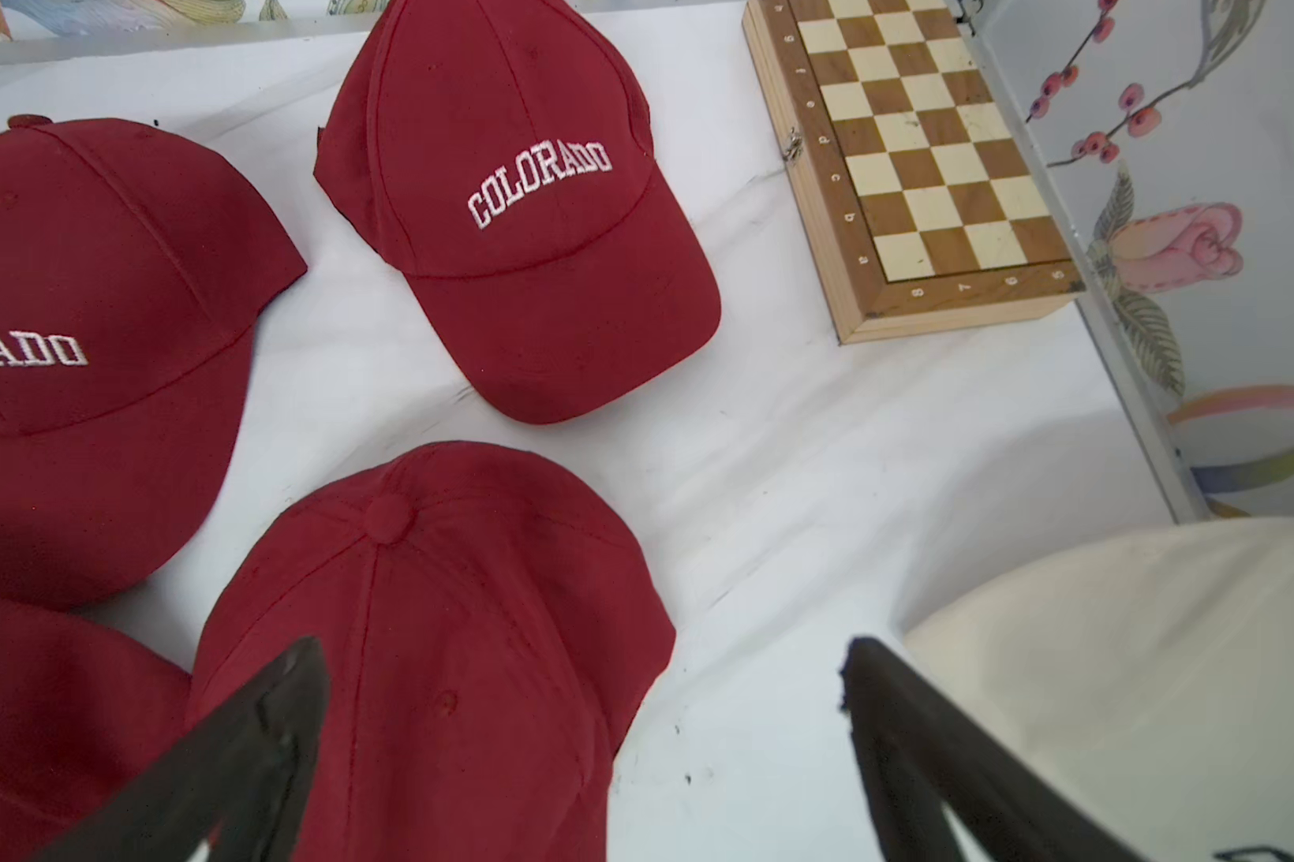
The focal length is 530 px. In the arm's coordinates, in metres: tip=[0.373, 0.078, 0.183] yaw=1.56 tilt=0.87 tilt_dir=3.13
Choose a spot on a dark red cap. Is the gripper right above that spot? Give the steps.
Dark red cap: at (461, 572)
Where the gripper would land: (585, 639)
Offset right in the image ≈ -0.044 m
Offset up in the image ≈ 0.022 m
Image right, in the arm's axes = (cos(yaw), sin(yaw)) = (cos(1.56), sin(1.56)) = (0.011, 1.000)
Image up, in the arm's axes = (-sin(yaw), cos(yaw)) = (-1.000, 0.011)
Move = offset right × image right + offset up × image up = -0.044 × (0.011, 1.000) + 0.022 × (-1.000, 0.011) = (-0.022, -0.044) m
Target = tip + move = (0.373, 0.078) + (-0.022, -0.044) = (0.351, 0.034) m
Length of the move = √((-0.022)² + (-0.044)²) = 0.049 m
Lined up (within 0.02 m)? 0.049 ≥ 0.02, so no
